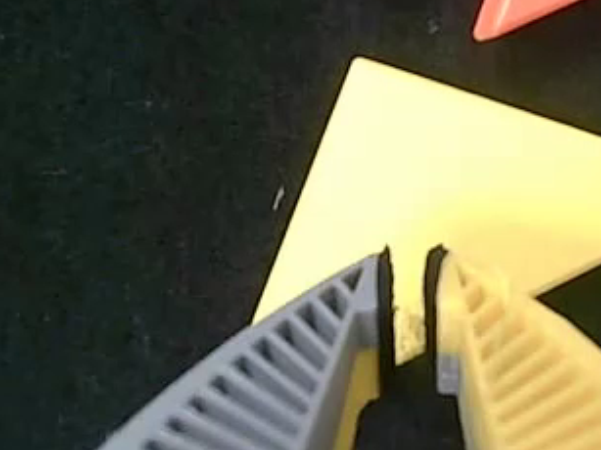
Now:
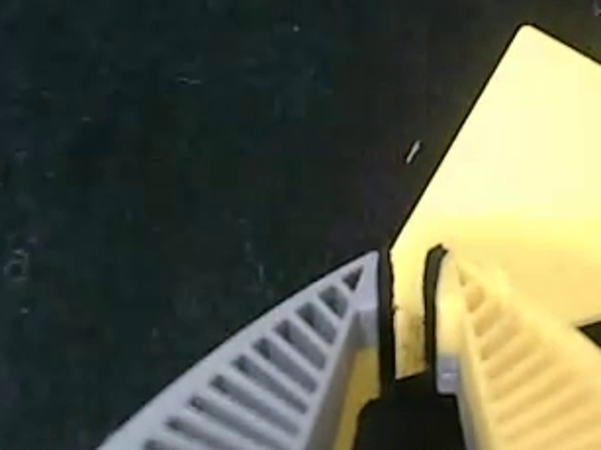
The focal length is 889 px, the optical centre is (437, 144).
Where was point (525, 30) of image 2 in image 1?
[357, 61]
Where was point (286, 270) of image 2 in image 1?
[177, 338]
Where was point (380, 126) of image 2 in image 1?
[242, 180]
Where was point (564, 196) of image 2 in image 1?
[418, 213]
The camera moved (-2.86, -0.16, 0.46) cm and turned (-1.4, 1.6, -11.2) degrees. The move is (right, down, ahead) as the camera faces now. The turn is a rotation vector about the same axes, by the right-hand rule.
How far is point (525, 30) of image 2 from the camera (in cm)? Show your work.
In image 1: (357, 61)
Lens distortion: small
Without the rotation = (357, 61) rotated by (1.4, -1.6, 11.2) degrees = (352, 22)
Shift in x = 352 - 525 = -173 px
Pixels from centre = 352 - 437 = -85 px
Depth = (focal length * move right - pixels from centre * move ahead) / shift = (889 * (-2.86) - (-85) * 0.46) / (-173) = (-2542.54 - (-39.1)) / (-173) = -2503.44 / (-173) = 14.5 cm
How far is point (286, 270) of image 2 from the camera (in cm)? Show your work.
In image 1: (177, 338)
Lens distortion: small
Without the rotation = (177, 338) rotated by (1.4, -1.6, 11.2) degrees = (120, 260)
Shift in x = 120 - 286 = -166 px
Pixels from centre = 120 - 437 = -317 px
Depth = (focal length * move right - pixels from centre * move ahead) / shift = (889 * (-2.86) - (-317) * 0.46) / (-166) = (-2542.54 - (-145.82)) / (-166) = -2396.72 / (-166) = 14.4 cm
